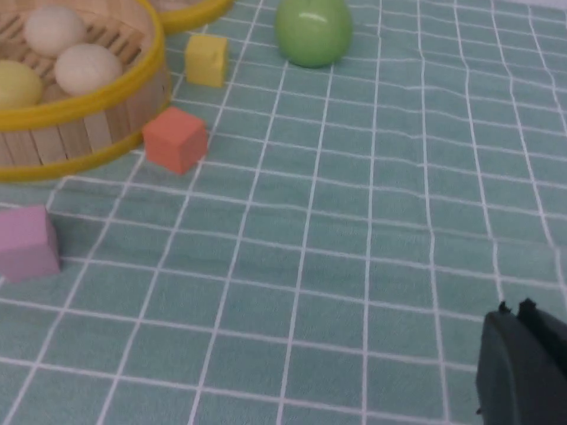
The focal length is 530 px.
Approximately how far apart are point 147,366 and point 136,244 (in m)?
0.098

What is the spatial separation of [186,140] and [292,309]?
164 mm

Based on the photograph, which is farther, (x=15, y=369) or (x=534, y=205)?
(x=534, y=205)

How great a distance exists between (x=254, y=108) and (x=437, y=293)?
0.250 meters

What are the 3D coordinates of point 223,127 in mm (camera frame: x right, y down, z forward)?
(-54, -77, 489)

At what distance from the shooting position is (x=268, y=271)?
37.7cm

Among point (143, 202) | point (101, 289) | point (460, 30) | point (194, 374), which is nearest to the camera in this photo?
point (194, 374)

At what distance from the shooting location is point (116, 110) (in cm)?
42.7

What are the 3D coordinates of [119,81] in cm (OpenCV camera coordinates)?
(-12.5, -10.0, 41.8)

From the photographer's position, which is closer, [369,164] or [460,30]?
[369,164]

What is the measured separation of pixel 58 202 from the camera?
418 mm

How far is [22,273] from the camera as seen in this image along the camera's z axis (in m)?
0.363

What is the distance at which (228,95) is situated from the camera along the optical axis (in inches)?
20.60

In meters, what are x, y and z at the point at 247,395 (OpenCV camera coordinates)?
(-0.021, 0.106, 0.311)

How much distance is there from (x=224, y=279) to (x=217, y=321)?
1.33 inches

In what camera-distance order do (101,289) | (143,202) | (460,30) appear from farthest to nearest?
(460,30), (143,202), (101,289)

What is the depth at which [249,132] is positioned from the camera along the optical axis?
1.594 feet

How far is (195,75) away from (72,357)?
0.301 metres

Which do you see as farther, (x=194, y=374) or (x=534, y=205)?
(x=534, y=205)

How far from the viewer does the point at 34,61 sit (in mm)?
506

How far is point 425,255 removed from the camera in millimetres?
391

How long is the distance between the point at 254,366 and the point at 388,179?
0.673ft

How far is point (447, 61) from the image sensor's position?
0.578m
